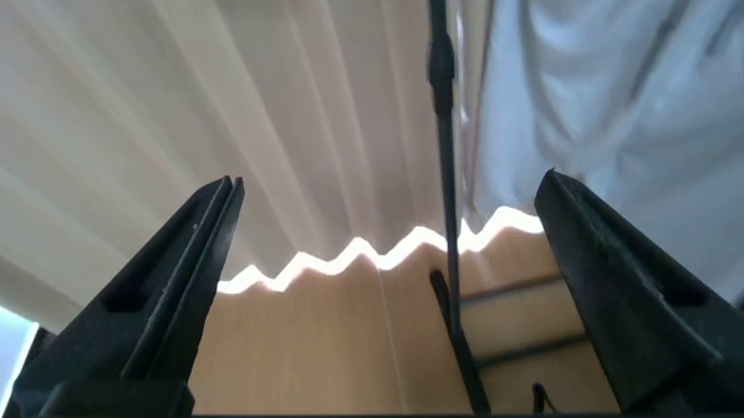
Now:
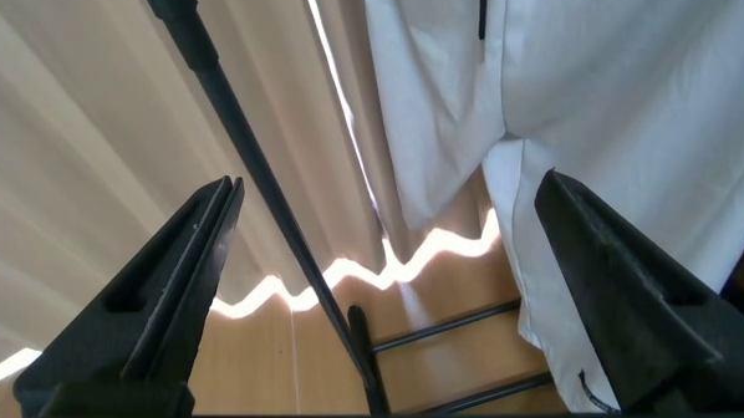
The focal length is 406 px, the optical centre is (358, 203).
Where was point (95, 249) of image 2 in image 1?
[246, 216]
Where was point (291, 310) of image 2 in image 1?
[378, 268]
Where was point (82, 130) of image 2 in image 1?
[273, 128]
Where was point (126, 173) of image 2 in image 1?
[293, 160]
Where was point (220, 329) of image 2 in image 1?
[318, 283]
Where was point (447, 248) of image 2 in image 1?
[512, 225]
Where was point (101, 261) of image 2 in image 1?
[247, 226]
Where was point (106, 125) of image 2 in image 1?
[291, 125]
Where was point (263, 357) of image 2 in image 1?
[359, 308]
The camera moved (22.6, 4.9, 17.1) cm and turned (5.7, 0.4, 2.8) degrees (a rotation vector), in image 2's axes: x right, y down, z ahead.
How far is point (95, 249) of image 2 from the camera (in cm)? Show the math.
Same point in image 1: (246, 216)
Lens distortion: small
Without the rotation = (246, 216) rotated by (-5.7, -0.4, -2.8) degrees = (244, 262)
Parallax in x = 244 - 95 = 149 px
Pixels from centre = 244 - 358 = -114 px
Depth = (focal length * move right - pixels from centre * move ahead) / parallax = (406 * 22.6 - (-114) * 17.1) / 149 = (9175.6 - (-1949.4)) / 149 = 11125 / 149 = 74.7 cm
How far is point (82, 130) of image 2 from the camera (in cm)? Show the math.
Same point in image 1: (273, 128)
Lens distortion: small
Without the rotation = (273, 128) rotated by (-5.7, -0.4, -2.8) degrees = (269, 173)
Parallax in x = 269 - 82 = 187 px
Pixels from centre = 269 - 358 = -89 px
Depth = (focal length * move right - pixels from centre * move ahead) / parallax = (406 * 22.6 - (-89) * 17.1) / 187 = (9175.6 - (-1521.9)) / 187 = 10697.5 / 187 = 57.2 cm
